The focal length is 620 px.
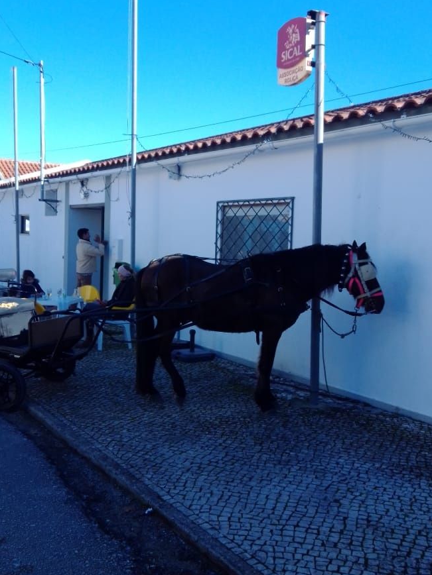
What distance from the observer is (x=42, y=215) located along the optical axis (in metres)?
15.8

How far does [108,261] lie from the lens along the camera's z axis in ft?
42.4

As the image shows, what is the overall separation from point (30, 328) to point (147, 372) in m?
1.41

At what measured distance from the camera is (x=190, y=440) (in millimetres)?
5836

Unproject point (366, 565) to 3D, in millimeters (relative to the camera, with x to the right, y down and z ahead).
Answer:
(878, 1623, 3702)

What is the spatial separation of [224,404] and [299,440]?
1353 mm

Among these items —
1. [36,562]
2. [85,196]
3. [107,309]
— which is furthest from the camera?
[85,196]

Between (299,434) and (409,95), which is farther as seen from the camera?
(409,95)

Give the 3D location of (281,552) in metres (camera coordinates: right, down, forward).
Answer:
(0.40, 1.60, 3.82)

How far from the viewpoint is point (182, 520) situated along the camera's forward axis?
166 inches

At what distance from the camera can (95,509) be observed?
4537 millimetres

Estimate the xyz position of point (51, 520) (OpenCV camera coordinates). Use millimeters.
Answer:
(-1132, 1600, 4305)

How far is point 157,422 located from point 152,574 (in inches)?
106

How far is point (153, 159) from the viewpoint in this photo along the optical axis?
1040cm

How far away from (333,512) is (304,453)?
115 cm

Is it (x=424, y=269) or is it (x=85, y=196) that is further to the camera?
(x=85, y=196)

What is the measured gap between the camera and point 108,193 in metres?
12.6

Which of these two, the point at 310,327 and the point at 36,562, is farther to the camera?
the point at 310,327

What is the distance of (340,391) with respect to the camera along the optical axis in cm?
744

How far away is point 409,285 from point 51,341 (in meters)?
3.96

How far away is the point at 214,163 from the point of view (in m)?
9.52

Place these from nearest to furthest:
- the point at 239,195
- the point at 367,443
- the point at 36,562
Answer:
1. the point at 36,562
2. the point at 367,443
3. the point at 239,195

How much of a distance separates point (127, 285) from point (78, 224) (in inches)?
282
